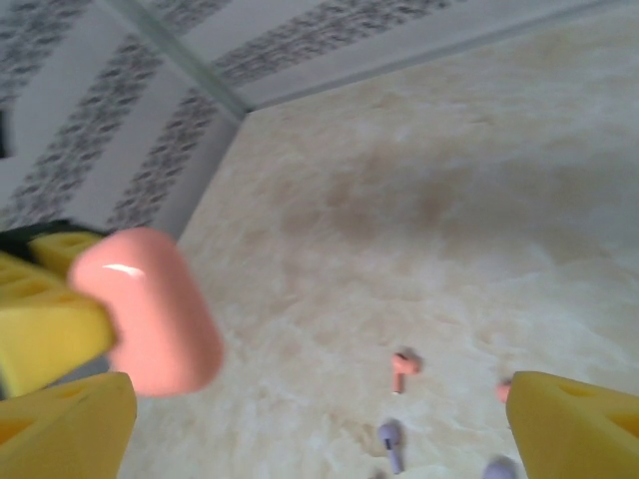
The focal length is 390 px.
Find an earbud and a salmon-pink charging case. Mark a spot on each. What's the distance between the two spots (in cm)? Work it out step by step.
Earbud: pixel (404, 364), depth ≈ 30.6 cm
Salmon-pink charging case: pixel (167, 348), depth ≈ 12.4 cm
Offset in the image plane ≈ 13.0 cm
Depth offset = 30.6 - 12.4 = 18.2 cm
Distance = √(offset in the image plane² + depth offset²) = √(13.0² + 18.2²) = 22.4 cm
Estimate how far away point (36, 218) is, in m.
0.615
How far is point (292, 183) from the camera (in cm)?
55.8
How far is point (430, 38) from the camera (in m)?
0.507
